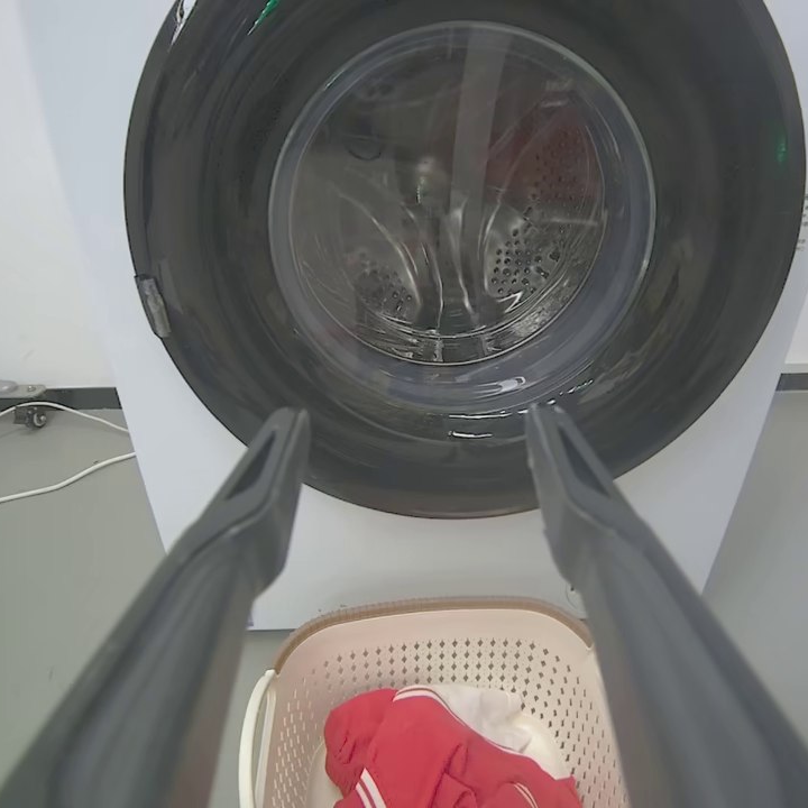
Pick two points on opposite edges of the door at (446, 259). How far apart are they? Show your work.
Actual span ≈ 49.0 cm
Endpoints: (132, 259), (791, 259)
Apparent span = 791 − 132 = 659 px
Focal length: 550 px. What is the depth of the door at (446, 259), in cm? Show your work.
Depth = focal length × actual span / apparent span = 550 × 49.0 / 659 = 40.9 cm
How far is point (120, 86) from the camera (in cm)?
37.5
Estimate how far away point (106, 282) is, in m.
0.435
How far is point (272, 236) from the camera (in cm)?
44.0
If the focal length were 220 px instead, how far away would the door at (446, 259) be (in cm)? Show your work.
Depth = focal length × actual span / apparent span = 220 × 49.0 / 659 = 16.4 cm
